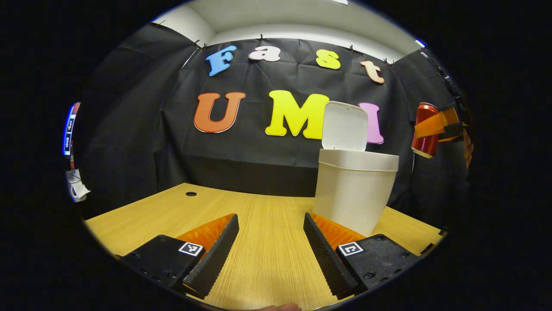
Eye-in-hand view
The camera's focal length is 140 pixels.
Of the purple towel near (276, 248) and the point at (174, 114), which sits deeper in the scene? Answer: This photo doesn't show any purple towel.
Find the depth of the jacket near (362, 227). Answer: I can't spot any jacket.
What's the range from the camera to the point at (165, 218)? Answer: Roughly 10.6 inches from the viewpoint.
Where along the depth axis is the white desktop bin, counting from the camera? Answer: Estimated at 10.0 inches.
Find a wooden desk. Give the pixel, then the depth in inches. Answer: (258, 216), 16.4 inches
